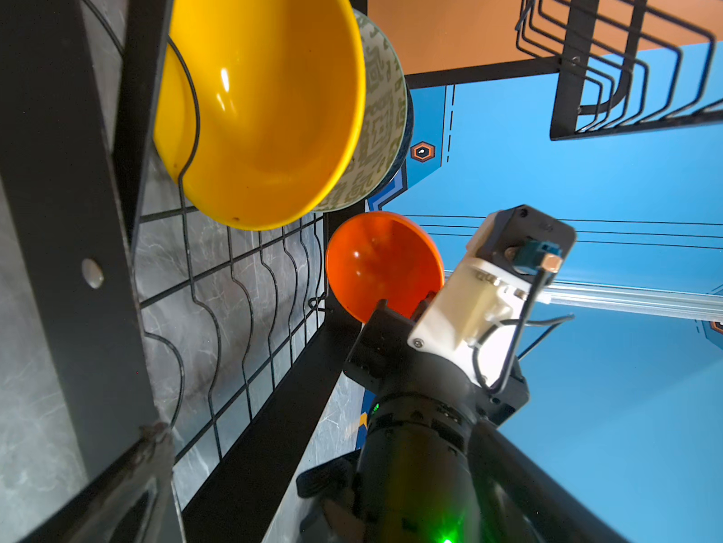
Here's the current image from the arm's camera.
Input: Which of the two, the orange bowl located at <384, 263> or the glossy plain yellow round bowl located at <272, 55>, is closer to the fingers of the gripper? Tell me briefly.
Output: The glossy plain yellow round bowl sits closer.
